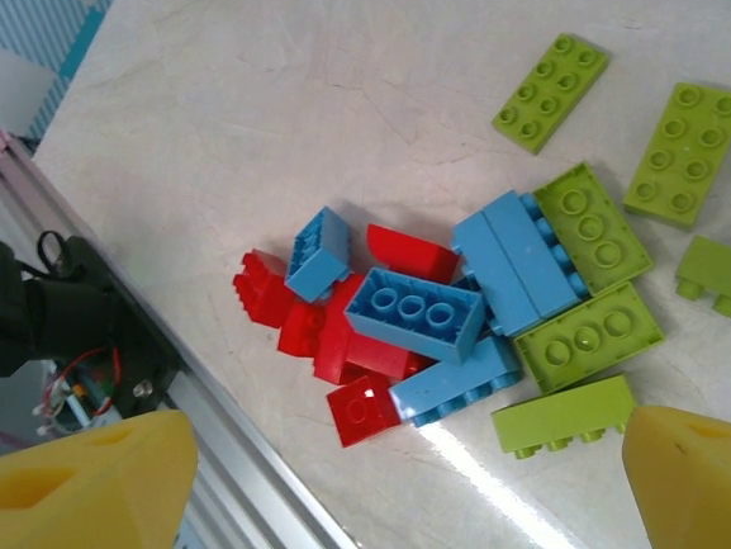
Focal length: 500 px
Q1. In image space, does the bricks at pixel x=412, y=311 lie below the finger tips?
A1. no

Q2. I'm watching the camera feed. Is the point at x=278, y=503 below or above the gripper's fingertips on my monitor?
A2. below

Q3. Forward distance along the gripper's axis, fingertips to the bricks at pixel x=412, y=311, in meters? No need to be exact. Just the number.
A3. 0.15

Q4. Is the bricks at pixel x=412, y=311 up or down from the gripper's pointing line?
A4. down

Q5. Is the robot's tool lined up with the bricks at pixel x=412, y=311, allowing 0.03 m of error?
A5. no

